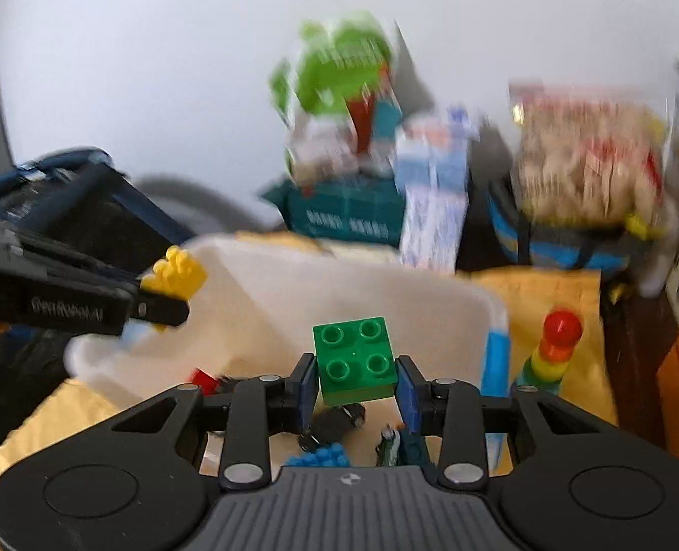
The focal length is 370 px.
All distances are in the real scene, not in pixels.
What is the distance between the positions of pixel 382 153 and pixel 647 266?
463 mm

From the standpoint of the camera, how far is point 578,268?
39.1 centimetres

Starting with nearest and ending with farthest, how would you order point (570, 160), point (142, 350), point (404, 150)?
point (142, 350), point (570, 160), point (404, 150)

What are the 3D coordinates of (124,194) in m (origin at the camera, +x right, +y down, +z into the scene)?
(-0.433, -0.163, 0.654)

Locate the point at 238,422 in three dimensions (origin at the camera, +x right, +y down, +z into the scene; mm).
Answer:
(-22, 31, 74)

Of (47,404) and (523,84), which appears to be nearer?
(47,404)

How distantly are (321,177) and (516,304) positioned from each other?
1.098 ft

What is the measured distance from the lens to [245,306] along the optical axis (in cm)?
35.8

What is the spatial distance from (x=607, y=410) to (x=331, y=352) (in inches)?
12.42

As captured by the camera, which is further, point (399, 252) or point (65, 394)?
point (399, 252)

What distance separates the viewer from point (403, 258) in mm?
495

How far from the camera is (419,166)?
0.497 m

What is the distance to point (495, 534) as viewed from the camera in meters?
0.041

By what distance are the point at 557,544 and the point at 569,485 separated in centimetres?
1.5

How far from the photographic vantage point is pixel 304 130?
1.742 ft

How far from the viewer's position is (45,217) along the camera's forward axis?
1.461 feet

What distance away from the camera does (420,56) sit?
0.550 meters

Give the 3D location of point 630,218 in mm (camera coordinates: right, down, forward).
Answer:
(376, -75, 376)

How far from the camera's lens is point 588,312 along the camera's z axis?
39.9cm

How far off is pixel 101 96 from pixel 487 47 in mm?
1034

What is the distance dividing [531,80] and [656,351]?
1.487 feet

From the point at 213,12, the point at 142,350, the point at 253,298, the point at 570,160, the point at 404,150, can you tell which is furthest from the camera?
the point at 213,12
